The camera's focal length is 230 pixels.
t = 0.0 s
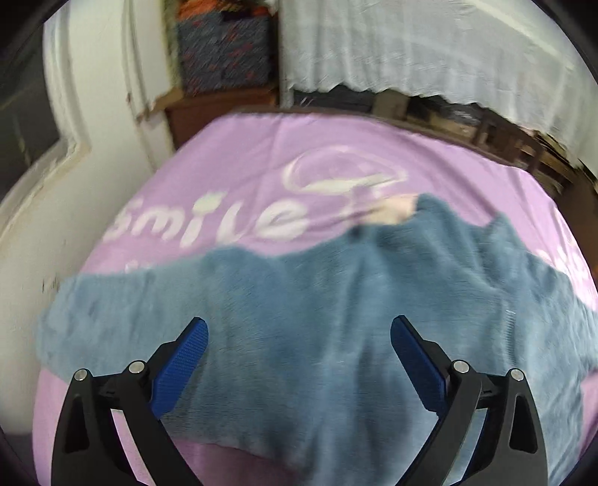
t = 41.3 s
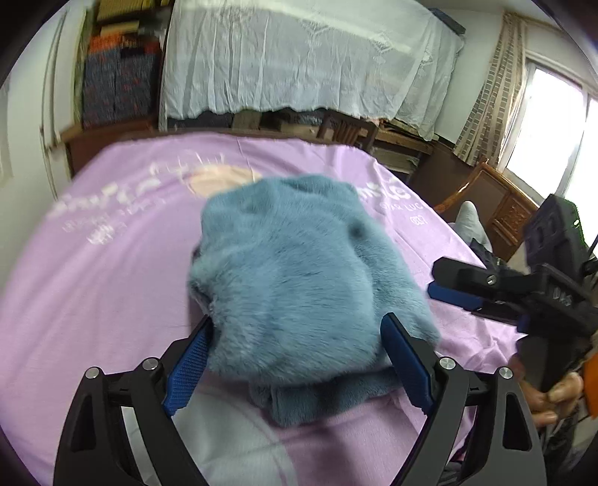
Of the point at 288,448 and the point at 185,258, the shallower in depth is the point at 288,448.
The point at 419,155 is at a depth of 151.8 cm.
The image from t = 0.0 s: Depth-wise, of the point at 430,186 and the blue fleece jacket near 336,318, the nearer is the blue fleece jacket near 336,318.
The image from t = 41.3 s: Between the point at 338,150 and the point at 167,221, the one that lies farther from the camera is the point at 338,150.
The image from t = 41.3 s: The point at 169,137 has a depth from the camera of 53.9 cm.
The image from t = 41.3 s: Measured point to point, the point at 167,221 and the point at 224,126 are 116.2 cm apart.
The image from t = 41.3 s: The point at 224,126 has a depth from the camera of 116.1 cm.
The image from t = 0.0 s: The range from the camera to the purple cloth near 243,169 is 28.2 cm.
